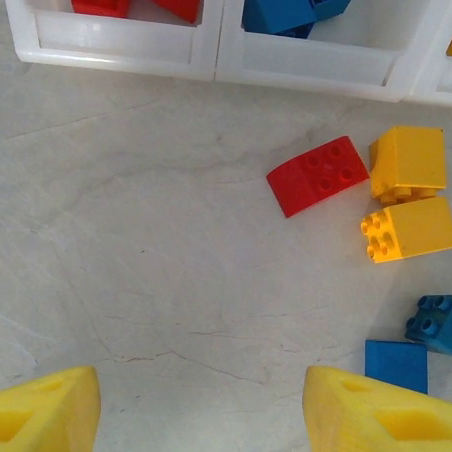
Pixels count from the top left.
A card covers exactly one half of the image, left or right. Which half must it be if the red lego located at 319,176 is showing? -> Left
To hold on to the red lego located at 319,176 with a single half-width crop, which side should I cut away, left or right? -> Left
